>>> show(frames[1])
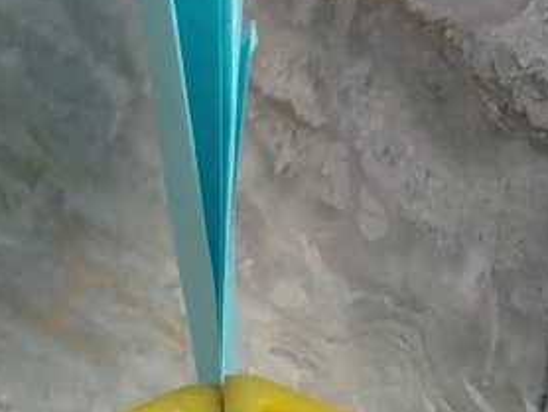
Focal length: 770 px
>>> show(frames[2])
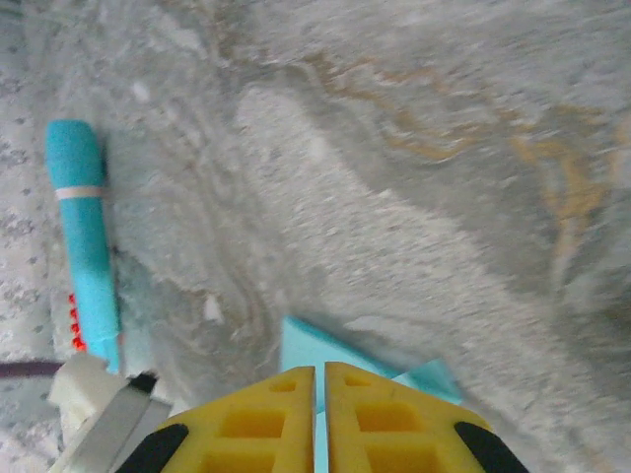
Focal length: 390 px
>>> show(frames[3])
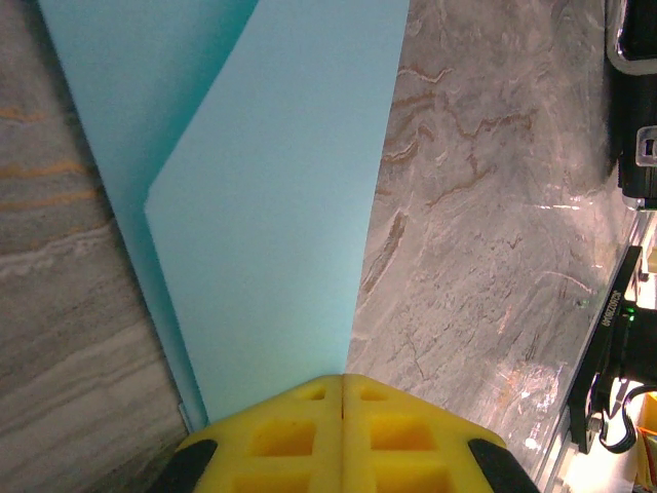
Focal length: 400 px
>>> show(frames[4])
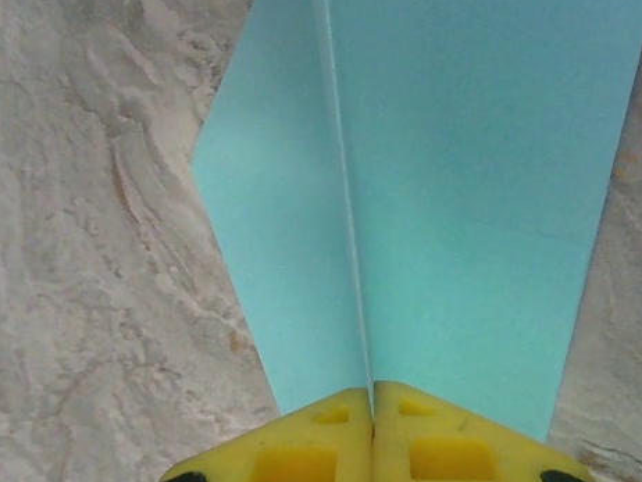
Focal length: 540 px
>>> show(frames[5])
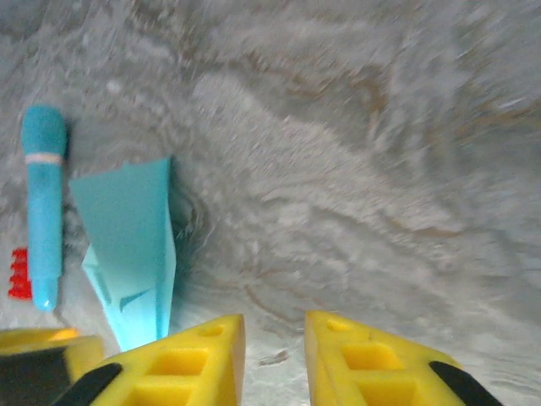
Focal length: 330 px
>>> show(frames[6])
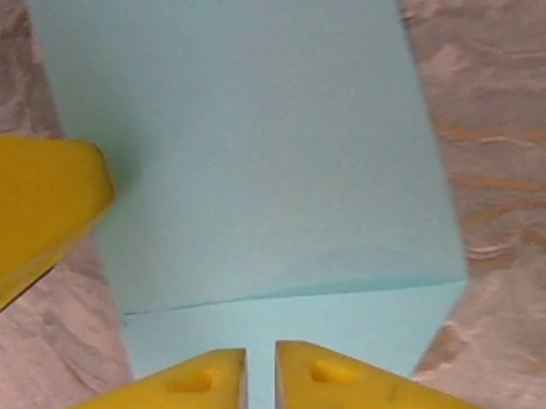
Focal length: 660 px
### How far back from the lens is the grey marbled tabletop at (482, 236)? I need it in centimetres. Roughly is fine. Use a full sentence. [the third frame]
The grey marbled tabletop at (482, 236) has a depth from the camera of 15 cm.

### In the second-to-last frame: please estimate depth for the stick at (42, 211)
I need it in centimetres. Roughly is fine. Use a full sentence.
The range from the camera to the stick at (42, 211) is 37 cm.

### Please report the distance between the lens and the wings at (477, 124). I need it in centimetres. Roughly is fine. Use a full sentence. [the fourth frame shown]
As far as I can tell, the wings at (477, 124) are 11 cm from the camera.

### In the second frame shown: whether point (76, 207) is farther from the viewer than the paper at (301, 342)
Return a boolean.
true

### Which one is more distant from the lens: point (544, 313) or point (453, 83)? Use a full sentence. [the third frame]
Comparing how far point (544, 313) and point (453, 83) are from the camera, the farther is point (544, 313).

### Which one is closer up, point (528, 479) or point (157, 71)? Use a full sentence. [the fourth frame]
Out of point (528, 479) and point (157, 71), closest to the camera is point (528, 479).

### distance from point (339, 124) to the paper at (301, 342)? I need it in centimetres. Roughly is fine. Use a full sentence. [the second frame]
The estimated distance from the paper at (301, 342) to point (339, 124) is 10 cm.

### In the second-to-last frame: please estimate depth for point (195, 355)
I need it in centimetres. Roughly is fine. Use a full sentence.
The estimated depth of point (195, 355) from the camera is 7 cm.

